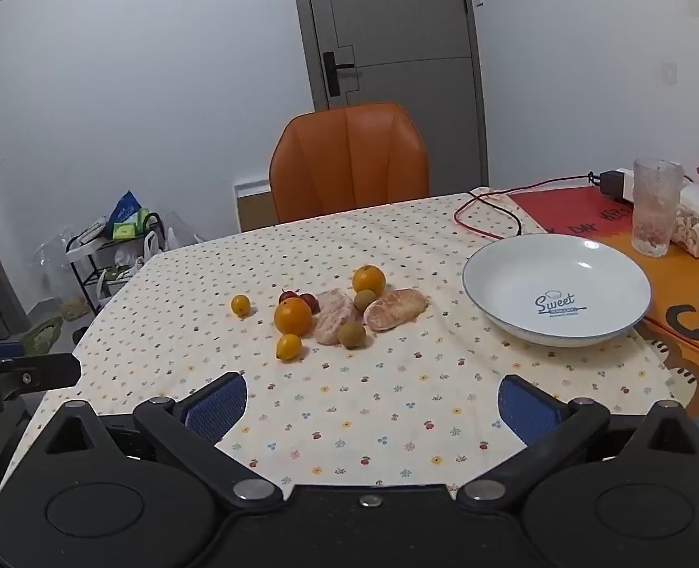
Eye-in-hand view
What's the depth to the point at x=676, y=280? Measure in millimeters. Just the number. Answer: 381
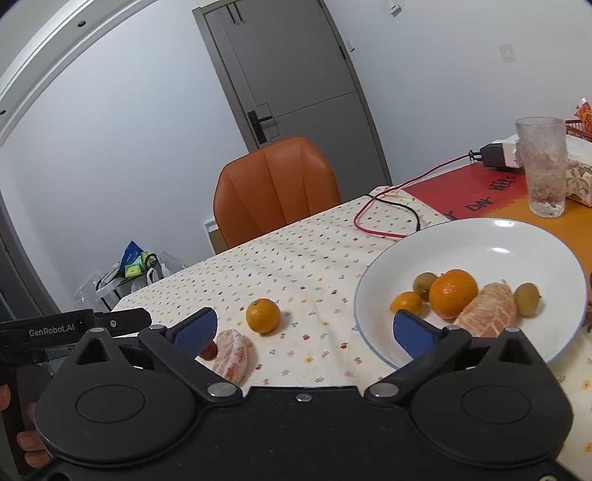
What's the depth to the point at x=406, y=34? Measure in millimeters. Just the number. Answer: 881
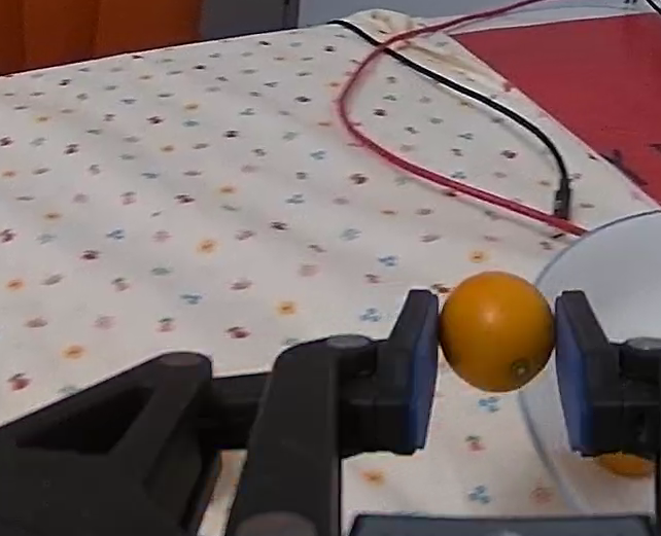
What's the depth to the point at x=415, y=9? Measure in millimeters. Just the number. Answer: 1494
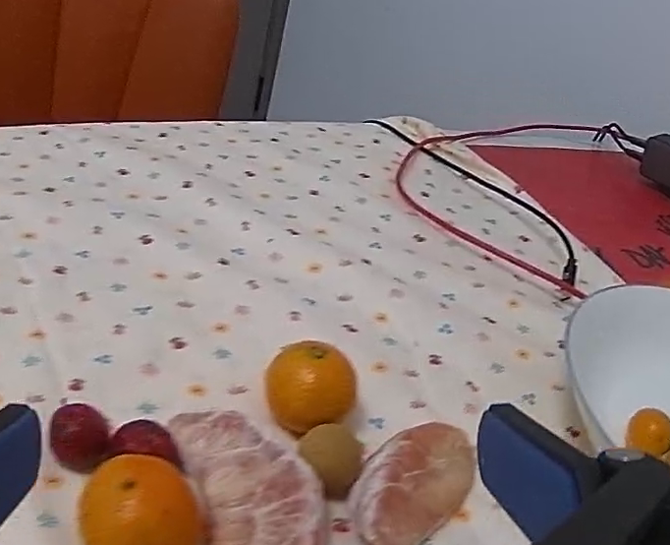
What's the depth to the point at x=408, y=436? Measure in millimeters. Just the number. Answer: 295
